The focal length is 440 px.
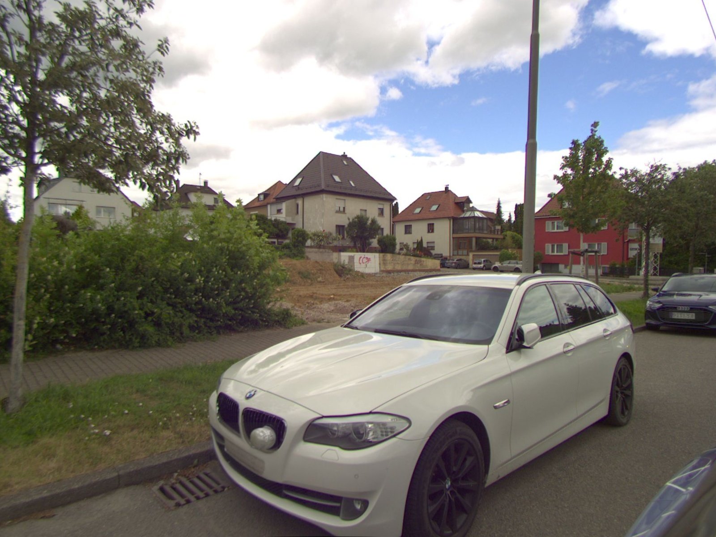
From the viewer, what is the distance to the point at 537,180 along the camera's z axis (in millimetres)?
11981

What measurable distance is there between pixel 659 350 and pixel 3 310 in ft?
35.6

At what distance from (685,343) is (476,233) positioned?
59.0 metres

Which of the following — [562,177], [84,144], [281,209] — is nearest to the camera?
[84,144]

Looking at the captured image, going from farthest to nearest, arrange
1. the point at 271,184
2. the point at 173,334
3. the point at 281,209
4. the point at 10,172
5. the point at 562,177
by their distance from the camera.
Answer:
the point at 271,184 → the point at 281,209 → the point at 562,177 → the point at 173,334 → the point at 10,172

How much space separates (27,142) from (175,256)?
4.24 metres

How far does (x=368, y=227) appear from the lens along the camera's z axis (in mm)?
47532

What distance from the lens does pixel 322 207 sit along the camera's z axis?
47.1 meters

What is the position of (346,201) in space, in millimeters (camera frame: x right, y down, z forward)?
(-1314, -7188, 49181)

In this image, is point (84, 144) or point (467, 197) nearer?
point (84, 144)

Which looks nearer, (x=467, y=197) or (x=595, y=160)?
(x=595, y=160)

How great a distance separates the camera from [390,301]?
447 cm

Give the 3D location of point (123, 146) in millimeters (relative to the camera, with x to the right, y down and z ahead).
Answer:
(-1971, -990, 3586)

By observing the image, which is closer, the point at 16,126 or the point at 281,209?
the point at 16,126

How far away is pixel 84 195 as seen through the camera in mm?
50467

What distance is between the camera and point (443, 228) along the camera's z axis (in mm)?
70872

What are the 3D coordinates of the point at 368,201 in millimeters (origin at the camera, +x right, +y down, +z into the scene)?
(1084, -7487, 51563)

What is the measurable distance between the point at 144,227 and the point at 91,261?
99 centimetres

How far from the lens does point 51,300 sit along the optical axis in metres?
6.31

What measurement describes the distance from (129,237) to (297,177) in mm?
45803

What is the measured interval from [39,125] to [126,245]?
11.9 ft

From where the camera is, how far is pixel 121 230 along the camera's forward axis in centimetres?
774

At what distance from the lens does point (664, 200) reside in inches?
652
